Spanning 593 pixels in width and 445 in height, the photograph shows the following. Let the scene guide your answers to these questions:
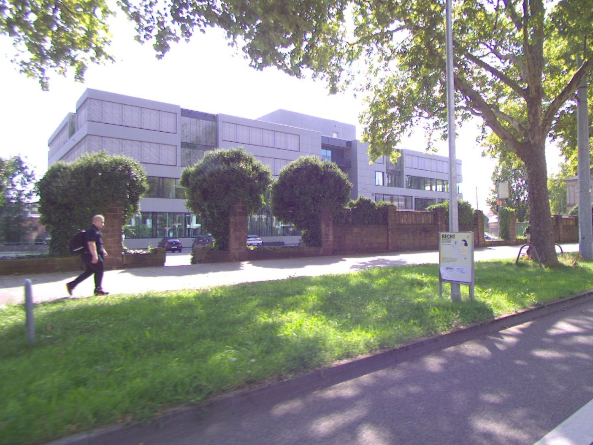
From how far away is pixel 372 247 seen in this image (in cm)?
2159

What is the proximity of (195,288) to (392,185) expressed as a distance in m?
68.4

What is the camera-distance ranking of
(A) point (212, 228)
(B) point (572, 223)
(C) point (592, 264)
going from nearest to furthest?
(C) point (592, 264), (A) point (212, 228), (B) point (572, 223)

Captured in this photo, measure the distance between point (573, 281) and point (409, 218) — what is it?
1507 centimetres

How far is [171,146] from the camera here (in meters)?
50.7

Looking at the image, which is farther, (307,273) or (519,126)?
(519,126)

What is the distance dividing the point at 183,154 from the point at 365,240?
119 feet

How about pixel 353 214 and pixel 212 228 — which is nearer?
pixel 212 228

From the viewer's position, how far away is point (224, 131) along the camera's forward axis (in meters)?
54.8

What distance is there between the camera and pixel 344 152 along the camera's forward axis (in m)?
71.4

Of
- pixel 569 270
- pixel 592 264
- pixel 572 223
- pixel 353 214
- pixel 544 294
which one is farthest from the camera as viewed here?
pixel 572 223

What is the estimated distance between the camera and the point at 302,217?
64.4 ft

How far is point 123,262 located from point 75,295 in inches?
254

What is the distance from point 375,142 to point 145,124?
34.6m

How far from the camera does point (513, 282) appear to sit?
29.9ft

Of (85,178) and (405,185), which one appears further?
(405,185)

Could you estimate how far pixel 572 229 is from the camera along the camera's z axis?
37770 millimetres

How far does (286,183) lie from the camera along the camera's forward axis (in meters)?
20.0

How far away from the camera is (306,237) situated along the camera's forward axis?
20.3 m

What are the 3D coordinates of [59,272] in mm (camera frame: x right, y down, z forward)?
(-6851, 1401, 12680)

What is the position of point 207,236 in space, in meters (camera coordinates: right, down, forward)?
(-3.53, 0.54, 16.94)

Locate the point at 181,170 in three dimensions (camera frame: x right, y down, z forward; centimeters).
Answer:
(-459, -202, 1723)

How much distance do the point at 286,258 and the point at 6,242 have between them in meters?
50.4
